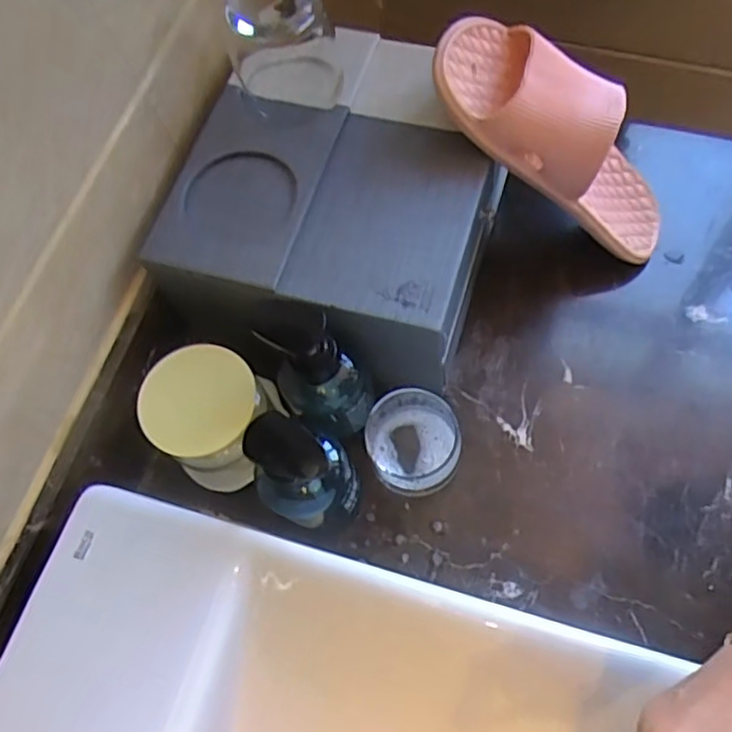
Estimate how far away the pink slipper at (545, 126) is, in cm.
50.9
